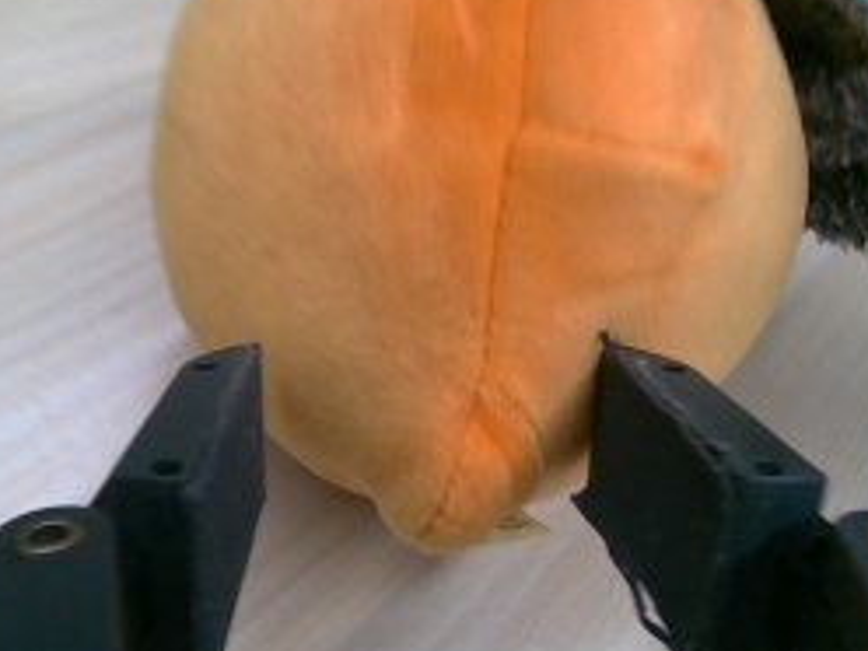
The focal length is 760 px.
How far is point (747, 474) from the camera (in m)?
0.071
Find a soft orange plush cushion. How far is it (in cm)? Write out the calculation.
Position in the image: (477, 166)
Opposite edges: (166, 248), (792, 248)
Apparent size = 792 − 166 = 626 px
Real size ≈ 9.4 cm
Distance from the camera = focal length × real size / apparent size = 760 × 9.4 / 626 = 11.4 cm
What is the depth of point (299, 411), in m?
0.110
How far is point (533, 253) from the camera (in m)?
0.093
